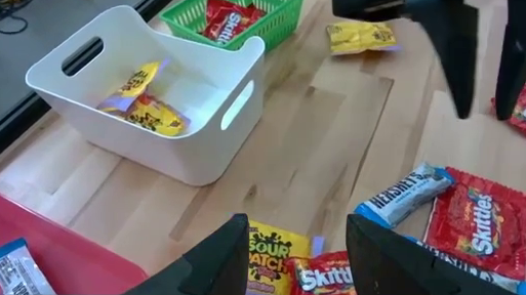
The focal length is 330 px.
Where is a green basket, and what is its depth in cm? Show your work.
Location: (280, 27)
Edge pixels: (160, 16), (298, 16)
Size in the image = 298 - 160 = 138 px
Real size: about 17.0 cm
Distance = focal length * real size / size in the image = 330 * 17.0 / 138 = 40.7 cm
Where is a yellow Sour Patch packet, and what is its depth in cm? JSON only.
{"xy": [278, 244], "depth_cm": 26.2}
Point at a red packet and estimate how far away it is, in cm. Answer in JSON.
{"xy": [478, 223], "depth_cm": 26.5}
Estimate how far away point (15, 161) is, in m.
0.350
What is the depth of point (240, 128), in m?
0.314
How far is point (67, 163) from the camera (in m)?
0.343
